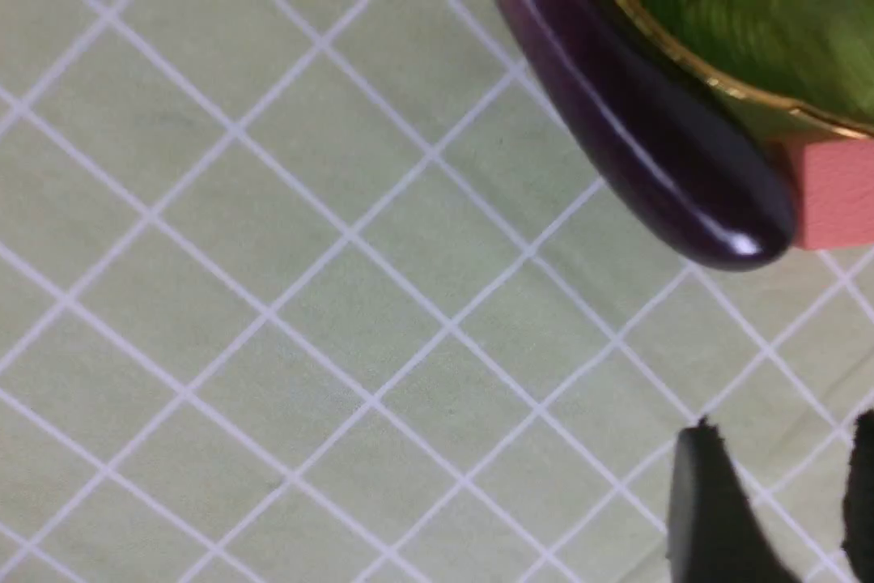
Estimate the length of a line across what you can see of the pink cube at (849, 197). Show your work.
Physical span ≈ 3.5 cm
Endpoints: (846, 139), (852, 246)
Span in the image = √((852 - 846)² + (246 - 139)²) = 107 px
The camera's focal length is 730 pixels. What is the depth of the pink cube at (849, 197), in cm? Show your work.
Distance from the camera = focal length · physical span / span in the image = 730 · 3.5 / 107 = 23.9 cm
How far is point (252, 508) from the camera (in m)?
0.27
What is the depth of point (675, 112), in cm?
22.3
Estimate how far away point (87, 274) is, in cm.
24.0
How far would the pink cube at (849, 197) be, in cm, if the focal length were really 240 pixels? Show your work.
Distance from the camera = focal length · physical span / span in the image = 240 · 3.5 / 107 = 7.9 cm
